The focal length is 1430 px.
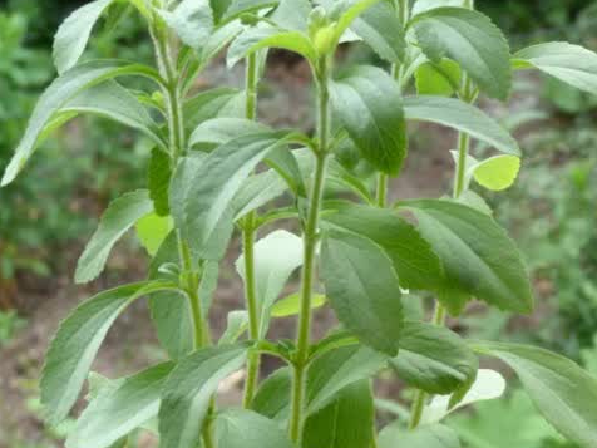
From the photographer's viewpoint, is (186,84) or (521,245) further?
(521,245)

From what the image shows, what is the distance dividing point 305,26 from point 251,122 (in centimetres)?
10

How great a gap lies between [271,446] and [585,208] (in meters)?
2.21

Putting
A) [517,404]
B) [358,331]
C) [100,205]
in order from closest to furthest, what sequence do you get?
[358,331] < [517,404] < [100,205]

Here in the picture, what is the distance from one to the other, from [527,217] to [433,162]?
2.38ft

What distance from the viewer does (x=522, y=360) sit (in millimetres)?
1199

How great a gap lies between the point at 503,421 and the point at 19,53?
5.35 feet

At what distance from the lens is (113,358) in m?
3.32

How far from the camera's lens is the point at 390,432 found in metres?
1.15

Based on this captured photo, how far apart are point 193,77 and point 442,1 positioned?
8.3 inches

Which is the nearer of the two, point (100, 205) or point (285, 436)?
point (285, 436)

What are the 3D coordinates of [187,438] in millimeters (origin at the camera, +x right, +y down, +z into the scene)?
(-79, 153, 1011)

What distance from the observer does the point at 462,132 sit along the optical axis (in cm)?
113

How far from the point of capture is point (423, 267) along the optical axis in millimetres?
1073

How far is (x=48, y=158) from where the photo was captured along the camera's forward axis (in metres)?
3.53

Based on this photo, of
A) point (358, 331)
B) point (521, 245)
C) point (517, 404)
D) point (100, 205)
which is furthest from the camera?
point (100, 205)

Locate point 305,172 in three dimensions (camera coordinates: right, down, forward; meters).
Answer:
(0.01, -0.04, 1.15)

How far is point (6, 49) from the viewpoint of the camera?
3.40m

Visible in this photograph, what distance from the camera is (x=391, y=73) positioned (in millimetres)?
1210

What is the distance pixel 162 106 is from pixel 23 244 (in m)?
2.42

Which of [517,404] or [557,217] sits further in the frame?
[557,217]

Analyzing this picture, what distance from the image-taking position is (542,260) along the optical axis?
10.1 ft

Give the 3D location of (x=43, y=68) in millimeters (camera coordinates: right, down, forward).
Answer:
(-687, -418, 3827)
